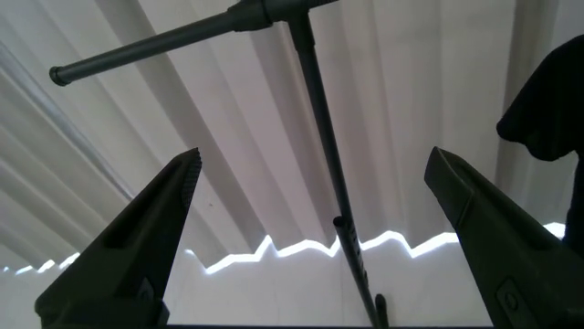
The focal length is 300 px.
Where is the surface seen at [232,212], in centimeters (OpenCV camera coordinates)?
(-22.8, 19.5, 123.3)

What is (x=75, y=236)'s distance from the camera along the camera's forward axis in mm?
1555

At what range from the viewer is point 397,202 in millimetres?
1105

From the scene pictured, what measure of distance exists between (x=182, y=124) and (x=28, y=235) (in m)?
1.287

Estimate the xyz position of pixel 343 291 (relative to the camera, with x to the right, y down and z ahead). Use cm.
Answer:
(22.1, 49.3, 116.1)

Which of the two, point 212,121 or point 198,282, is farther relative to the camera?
point 198,282

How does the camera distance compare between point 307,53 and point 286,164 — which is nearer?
point 307,53

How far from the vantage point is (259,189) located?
1.138 meters

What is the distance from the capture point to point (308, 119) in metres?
0.911

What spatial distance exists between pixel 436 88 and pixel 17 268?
2.404m

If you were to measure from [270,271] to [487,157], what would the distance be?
3.104ft

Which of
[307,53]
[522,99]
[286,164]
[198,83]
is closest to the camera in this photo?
[307,53]

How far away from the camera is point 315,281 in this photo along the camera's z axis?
47.97 inches

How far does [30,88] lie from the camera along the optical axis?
995 mm

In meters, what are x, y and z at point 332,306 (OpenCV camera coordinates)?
(0.174, 0.540, 1.130)

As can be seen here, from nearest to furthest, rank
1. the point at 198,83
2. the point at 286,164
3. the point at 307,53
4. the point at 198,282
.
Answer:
the point at 307,53 < the point at 198,83 < the point at 286,164 < the point at 198,282

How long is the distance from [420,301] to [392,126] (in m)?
0.648

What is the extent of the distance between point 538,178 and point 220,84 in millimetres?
1079

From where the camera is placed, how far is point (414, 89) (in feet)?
2.703

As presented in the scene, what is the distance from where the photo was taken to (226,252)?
139.7cm

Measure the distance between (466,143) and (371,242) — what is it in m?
0.564

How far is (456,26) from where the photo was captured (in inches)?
27.76

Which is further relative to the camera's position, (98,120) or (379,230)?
(379,230)
